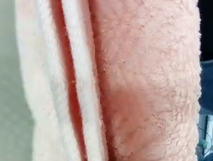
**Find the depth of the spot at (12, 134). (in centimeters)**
Looks like 49.2 centimeters.

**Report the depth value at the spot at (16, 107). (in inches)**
Somewhere near 19.4 inches.

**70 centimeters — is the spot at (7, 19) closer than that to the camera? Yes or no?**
yes

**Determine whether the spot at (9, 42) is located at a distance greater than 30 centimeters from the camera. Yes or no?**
yes

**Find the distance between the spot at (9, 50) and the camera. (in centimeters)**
47.8 centimeters or so.

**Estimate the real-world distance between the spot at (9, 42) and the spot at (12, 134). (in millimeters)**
That's roughly 192 millimeters.

